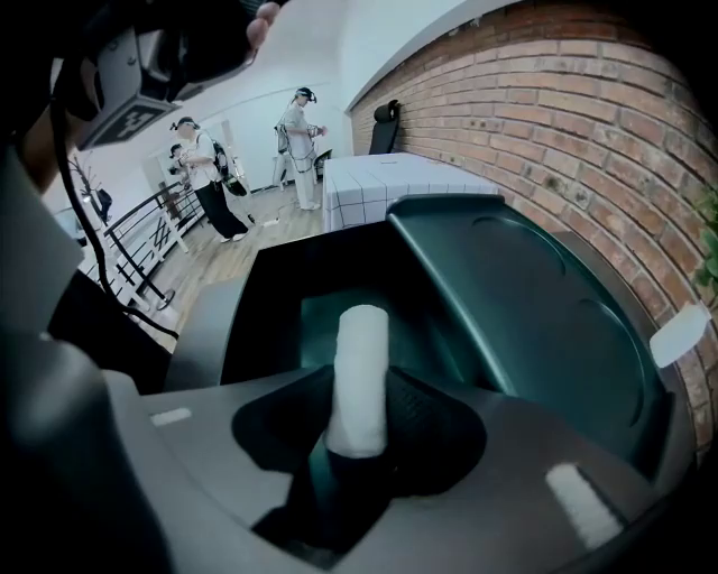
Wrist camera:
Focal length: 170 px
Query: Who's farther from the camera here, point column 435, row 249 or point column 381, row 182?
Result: point column 381, row 182
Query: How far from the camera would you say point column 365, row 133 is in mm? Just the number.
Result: 1886
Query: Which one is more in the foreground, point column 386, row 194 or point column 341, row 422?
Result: point column 341, row 422
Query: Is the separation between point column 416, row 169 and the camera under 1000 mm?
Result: yep
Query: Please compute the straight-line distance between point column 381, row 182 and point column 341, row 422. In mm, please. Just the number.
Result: 525
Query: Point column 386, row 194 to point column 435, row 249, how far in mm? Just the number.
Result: 406
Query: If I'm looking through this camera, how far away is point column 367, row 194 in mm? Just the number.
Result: 431
